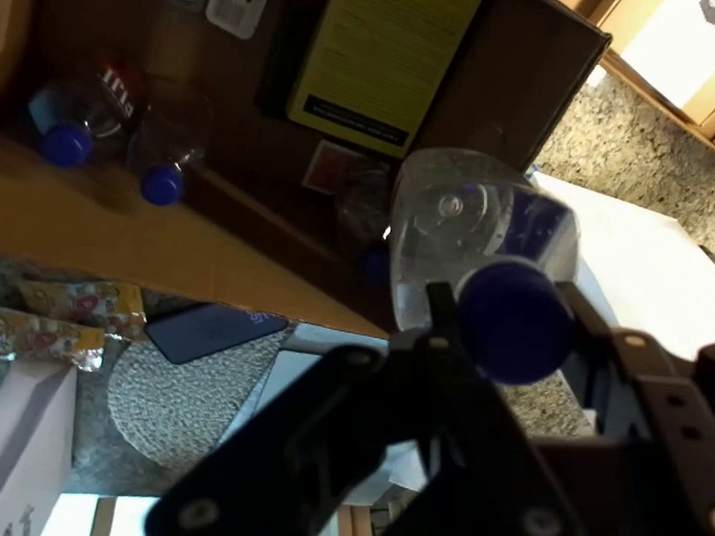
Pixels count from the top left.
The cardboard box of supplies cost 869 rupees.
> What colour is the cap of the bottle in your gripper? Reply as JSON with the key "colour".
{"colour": "blue"}
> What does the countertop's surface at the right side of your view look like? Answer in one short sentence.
It has a speckled, stone-like pattern.
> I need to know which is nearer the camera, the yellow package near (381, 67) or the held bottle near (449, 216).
The held bottle is the nearer one.
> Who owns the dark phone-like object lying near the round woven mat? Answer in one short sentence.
I can't tell from the photo who owns it.
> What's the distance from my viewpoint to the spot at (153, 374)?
Maybe 68.6 cm.
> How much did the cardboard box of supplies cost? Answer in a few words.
869 rupees
